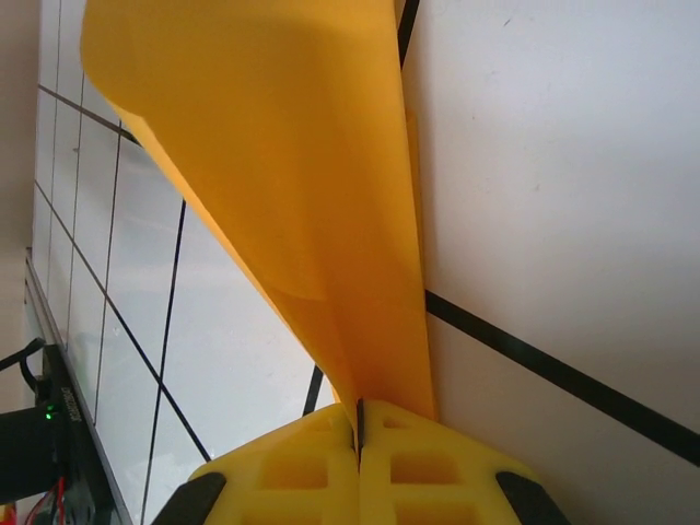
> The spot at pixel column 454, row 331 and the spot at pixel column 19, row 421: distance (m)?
0.357
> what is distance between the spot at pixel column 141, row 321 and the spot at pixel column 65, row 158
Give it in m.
0.220
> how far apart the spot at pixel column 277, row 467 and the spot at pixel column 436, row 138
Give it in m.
0.067
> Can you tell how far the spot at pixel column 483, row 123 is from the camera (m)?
0.077
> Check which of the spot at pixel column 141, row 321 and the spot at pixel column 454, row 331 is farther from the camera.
spot at pixel column 141, row 321
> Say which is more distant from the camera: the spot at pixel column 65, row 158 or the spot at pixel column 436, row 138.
spot at pixel column 65, row 158
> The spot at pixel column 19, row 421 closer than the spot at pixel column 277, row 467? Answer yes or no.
no
